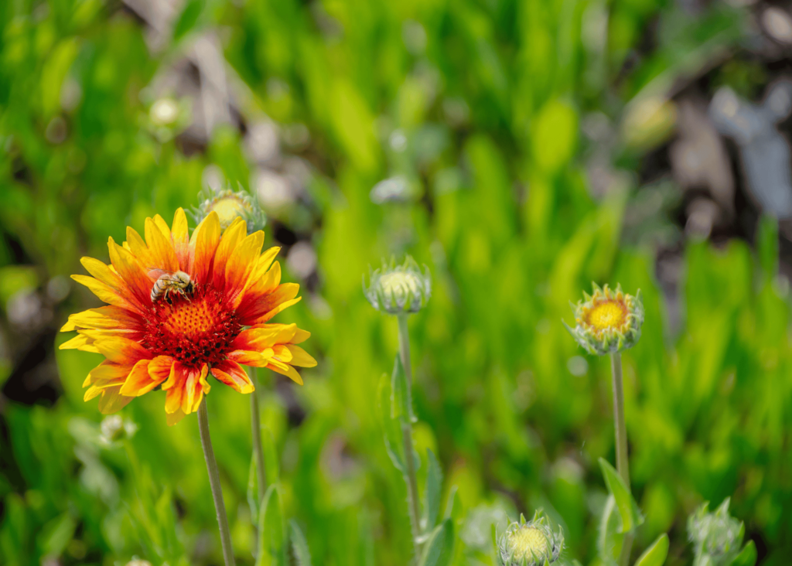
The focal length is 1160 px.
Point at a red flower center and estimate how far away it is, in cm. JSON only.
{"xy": [192, 328], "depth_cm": 31.5}
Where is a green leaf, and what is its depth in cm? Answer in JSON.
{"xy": [390, 425], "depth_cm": 33.4}
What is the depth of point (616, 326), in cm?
32.4
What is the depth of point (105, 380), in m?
0.29
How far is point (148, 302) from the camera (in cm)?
32.2
